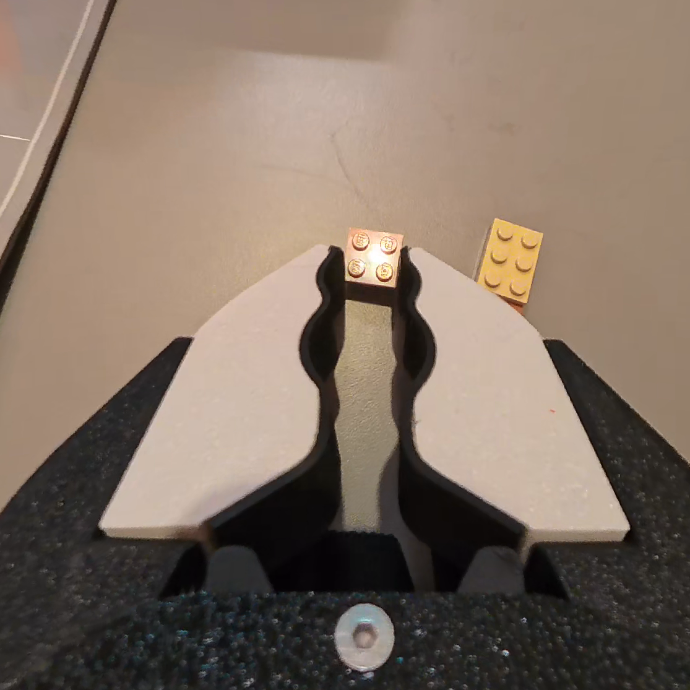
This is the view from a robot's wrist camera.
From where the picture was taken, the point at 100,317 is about 5.8 inches away.
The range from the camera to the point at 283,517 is 2.8 inches.
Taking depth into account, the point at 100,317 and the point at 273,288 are 2.7 inches apart.
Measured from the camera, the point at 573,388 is 3.2 inches away.
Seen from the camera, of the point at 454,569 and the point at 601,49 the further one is the point at 601,49.
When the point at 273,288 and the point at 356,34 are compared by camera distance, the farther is the point at 356,34.
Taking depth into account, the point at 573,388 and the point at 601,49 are 6.2 inches apart.
